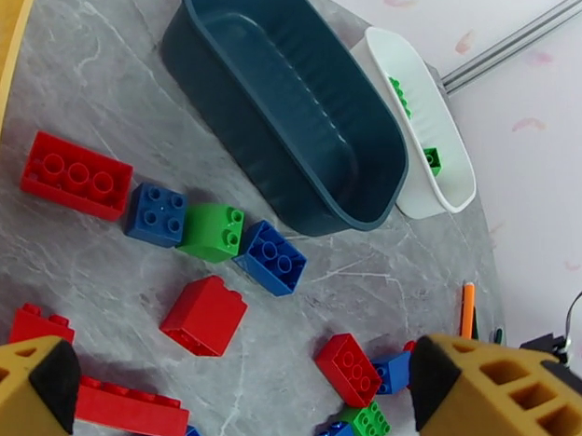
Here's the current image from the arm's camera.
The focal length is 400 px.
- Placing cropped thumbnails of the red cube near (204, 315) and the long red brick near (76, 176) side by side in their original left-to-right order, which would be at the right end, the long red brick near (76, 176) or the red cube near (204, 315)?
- The red cube
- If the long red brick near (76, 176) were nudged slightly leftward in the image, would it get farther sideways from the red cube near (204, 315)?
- Yes
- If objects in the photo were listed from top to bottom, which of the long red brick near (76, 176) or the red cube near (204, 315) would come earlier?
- The long red brick
